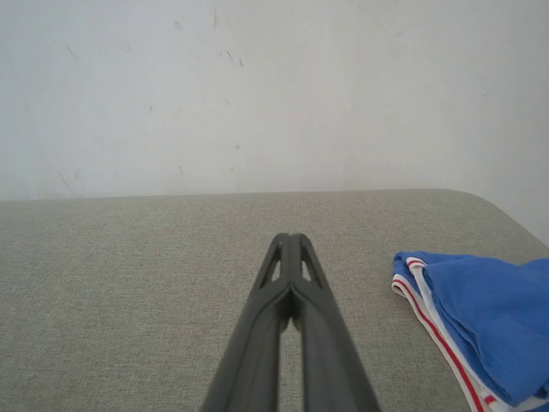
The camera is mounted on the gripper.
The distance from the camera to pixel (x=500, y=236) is 36.4 cm.
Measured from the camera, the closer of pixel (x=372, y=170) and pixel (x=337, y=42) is pixel (x=337, y=42).
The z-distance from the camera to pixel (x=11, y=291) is 30.4 cm.
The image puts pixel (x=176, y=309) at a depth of 27.4 cm.
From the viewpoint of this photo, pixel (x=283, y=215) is 41.7 cm away.
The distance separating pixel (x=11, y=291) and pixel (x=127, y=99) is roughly 38.9 cm.
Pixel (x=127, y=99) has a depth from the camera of 57.0 cm.
